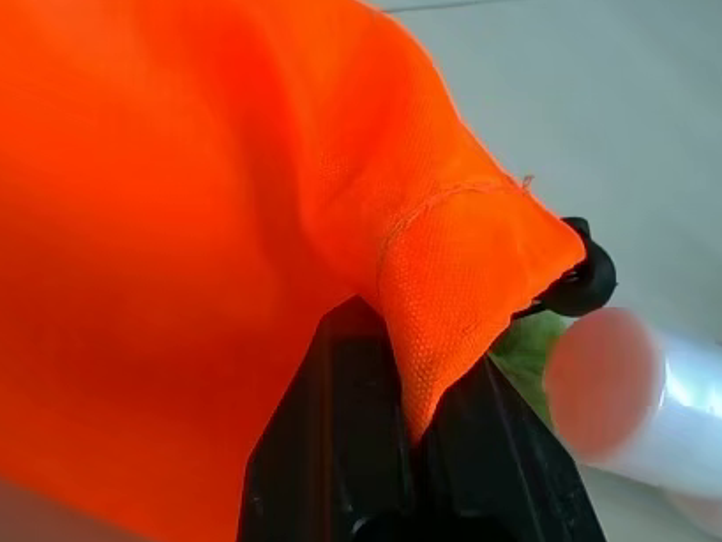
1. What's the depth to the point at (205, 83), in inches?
4.6 in
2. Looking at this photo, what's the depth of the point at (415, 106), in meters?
0.096 m
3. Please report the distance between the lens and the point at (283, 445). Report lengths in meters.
0.063 m
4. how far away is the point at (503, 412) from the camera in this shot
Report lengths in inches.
2.6 in
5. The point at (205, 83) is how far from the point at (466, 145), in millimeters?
52 mm
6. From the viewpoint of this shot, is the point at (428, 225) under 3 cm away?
no
